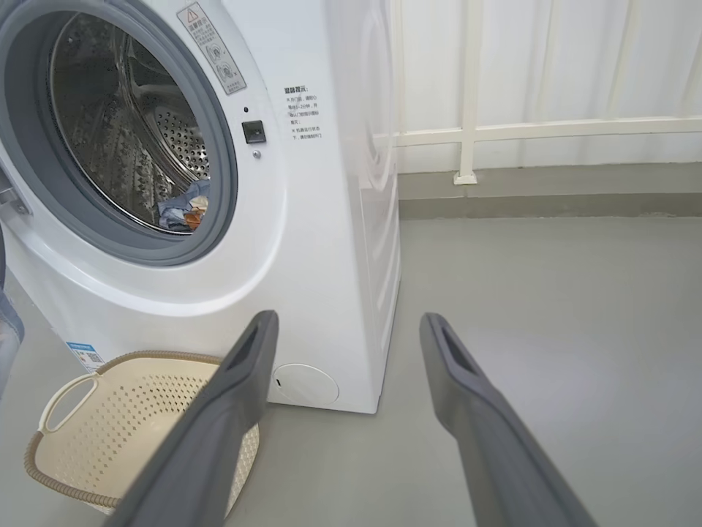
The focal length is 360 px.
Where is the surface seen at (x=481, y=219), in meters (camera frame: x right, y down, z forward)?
(0.402, -0.134, 1.132)

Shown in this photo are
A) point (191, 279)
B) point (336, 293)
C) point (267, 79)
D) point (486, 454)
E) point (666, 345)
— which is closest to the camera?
point (486, 454)

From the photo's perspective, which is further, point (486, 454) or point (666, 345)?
point (666, 345)

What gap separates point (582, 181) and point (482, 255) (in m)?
0.450

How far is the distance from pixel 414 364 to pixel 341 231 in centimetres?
38.7

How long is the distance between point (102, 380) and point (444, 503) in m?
0.549

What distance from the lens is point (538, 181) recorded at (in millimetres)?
1138

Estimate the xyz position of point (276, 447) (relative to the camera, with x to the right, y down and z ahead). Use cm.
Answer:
(-11.9, 29.5, 57.3)

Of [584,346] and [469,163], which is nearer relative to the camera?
[584,346]

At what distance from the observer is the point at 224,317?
512 mm

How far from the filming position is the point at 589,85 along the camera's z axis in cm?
101.5

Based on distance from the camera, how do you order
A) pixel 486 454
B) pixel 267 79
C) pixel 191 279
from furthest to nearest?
pixel 191 279 → pixel 267 79 → pixel 486 454

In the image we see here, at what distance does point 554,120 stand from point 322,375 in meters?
1.031

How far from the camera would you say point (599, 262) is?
88.4 centimetres

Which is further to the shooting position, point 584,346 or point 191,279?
point 584,346

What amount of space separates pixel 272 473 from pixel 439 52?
3.605 feet

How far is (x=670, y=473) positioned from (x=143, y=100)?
3.040 ft

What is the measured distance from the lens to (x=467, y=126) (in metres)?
1.096

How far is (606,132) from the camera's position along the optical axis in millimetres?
1062

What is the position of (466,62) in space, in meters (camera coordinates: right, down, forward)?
(0.317, -0.553, 0.996)

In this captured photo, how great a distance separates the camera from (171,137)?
0.604 metres

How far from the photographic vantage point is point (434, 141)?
1143 mm

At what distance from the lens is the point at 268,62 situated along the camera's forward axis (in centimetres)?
31.5
